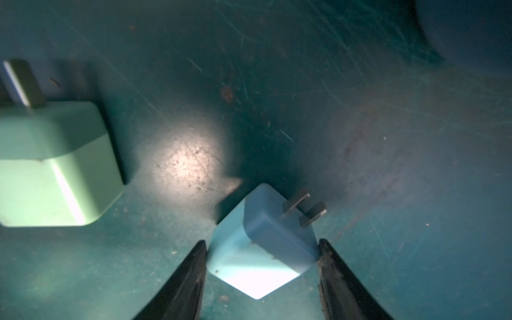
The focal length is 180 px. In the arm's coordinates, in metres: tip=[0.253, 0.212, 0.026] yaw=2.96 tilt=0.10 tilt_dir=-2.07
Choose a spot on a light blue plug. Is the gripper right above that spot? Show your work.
Light blue plug: pixel (263, 244)
Spot straight below the gripper: (264, 256)
Offset right in the image ≈ -0.002 m
Offset up in the image ≈ 0.020 m
Image right, in the arm's axes = (cos(yaw), sin(yaw)) = (cos(2.96), sin(2.96)) = (-0.984, 0.181)
Image up, in the arm's axes = (-sin(yaw), cos(yaw)) = (-0.181, -0.984)
Move = offset right * image right + offset up * image up = -0.002 * (-0.984, 0.181) + 0.020 * (-0.181, -0.984) = (-0.002, -0.020) m
New position = tip + move = (0.253, 0.212) + (-0.002, -0.020) = (0.251, 0.192) m
Distance to move = sqrt((-0.002)^2 + (-0.020)^2) = 0.02010 m
Lined up (within 0.02 m)? 0.02010 >= 0.02, so no
